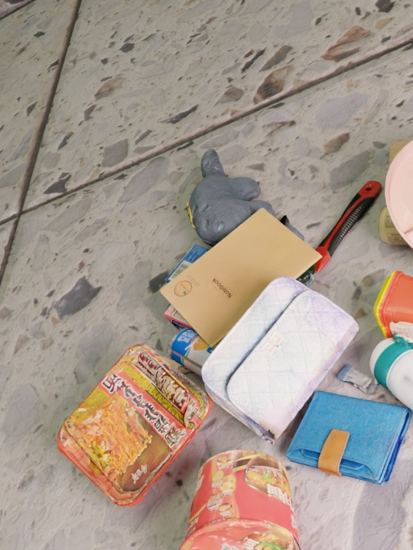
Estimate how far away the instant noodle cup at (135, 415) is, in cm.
96.6
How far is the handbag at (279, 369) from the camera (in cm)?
91.6
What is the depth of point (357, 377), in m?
0.896
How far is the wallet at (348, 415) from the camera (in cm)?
85.4
